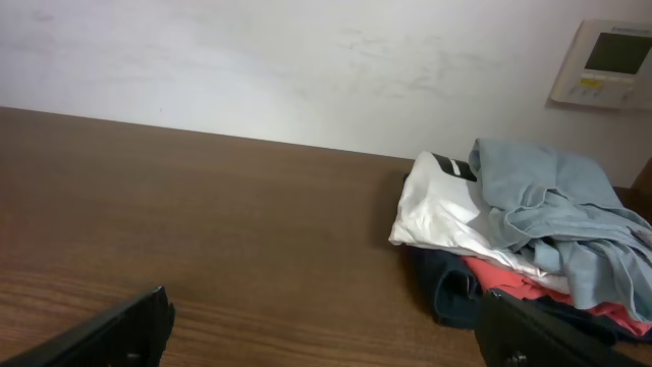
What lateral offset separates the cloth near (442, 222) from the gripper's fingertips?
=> 11.7 centimetres right
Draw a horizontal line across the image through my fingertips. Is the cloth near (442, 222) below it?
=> no
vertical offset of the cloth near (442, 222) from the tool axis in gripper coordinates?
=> 10.1 centimetres down
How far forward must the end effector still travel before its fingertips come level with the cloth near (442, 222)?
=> ~21.1 centimetres
